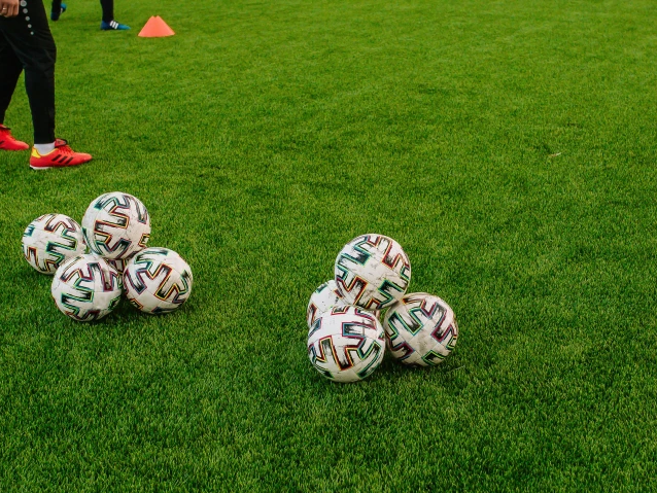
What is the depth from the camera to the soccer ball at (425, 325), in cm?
249.2
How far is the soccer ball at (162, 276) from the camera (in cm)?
285.9
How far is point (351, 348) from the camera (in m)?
2.400
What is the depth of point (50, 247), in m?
3.230
